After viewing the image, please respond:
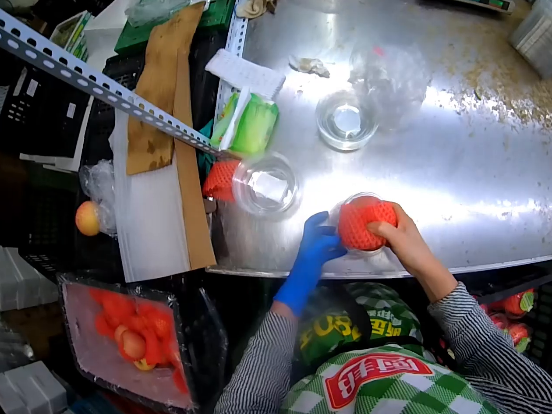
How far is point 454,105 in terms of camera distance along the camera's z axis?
1.632ft

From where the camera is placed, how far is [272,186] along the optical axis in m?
0.53

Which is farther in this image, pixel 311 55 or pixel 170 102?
pixel 311 55

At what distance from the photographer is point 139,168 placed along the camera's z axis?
51.8 centimetres

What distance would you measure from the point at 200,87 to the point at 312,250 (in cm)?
42.6

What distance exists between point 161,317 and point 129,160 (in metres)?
0.43

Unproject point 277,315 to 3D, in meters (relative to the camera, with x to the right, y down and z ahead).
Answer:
(-0.001, 0.161, 0.377)

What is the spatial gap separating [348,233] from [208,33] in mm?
556

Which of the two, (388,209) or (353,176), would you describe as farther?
(353,176)

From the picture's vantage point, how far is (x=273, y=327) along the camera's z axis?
36.7 centimetres

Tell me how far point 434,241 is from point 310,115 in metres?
0.39

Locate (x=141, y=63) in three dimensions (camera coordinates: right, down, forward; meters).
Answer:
(-0.384, -0.377, 0.592)

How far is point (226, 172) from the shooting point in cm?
52.0

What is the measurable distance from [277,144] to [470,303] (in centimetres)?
47.6

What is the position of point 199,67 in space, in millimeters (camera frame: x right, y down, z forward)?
(-187, -314, 540)

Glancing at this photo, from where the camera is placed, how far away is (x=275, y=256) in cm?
54.6

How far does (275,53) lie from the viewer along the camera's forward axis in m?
0.58

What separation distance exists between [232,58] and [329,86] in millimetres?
236

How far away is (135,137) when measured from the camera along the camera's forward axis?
52.3cm

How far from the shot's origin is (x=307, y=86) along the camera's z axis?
56.2cm

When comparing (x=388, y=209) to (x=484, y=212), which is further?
(x=484, y=212)
